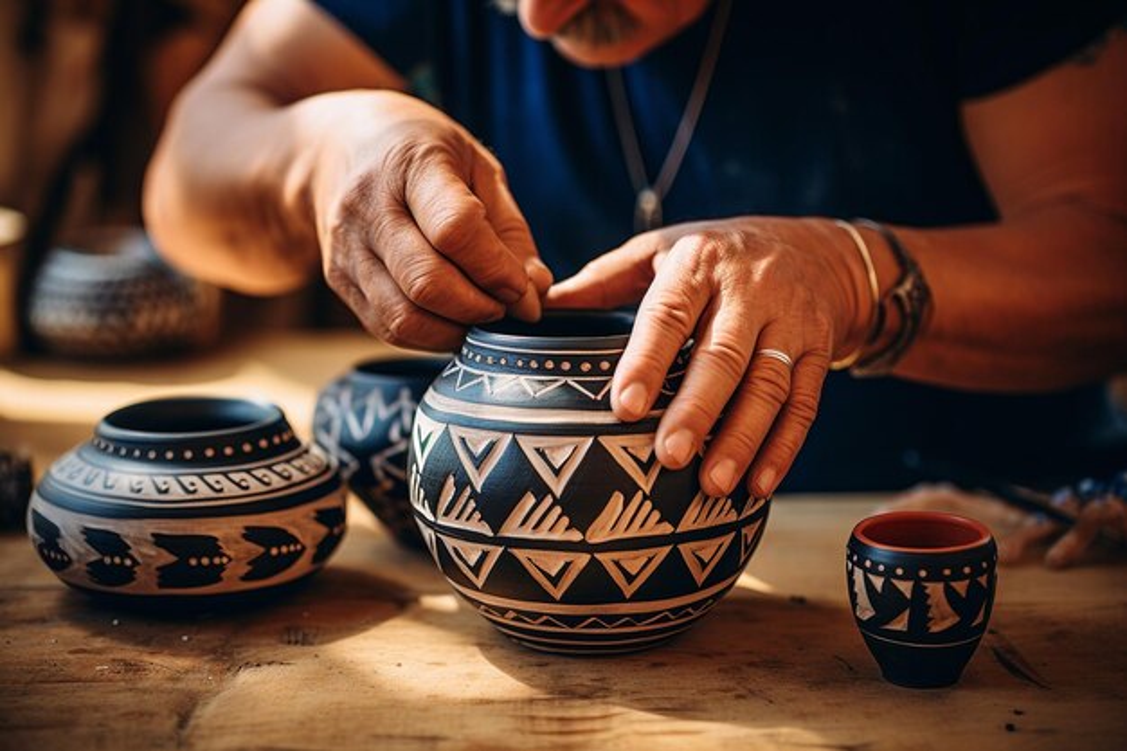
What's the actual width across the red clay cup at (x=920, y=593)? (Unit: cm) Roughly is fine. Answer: Around 6 cm across.
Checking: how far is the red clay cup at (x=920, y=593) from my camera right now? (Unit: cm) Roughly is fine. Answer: Around 89 cm.
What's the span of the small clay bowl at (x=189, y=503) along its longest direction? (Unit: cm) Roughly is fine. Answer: It's 15 cm long.
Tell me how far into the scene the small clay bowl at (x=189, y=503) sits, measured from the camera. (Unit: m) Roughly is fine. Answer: Somewhere near 0.97 m.
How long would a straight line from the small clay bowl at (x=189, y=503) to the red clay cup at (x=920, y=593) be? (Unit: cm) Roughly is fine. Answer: It's about 34 cm.
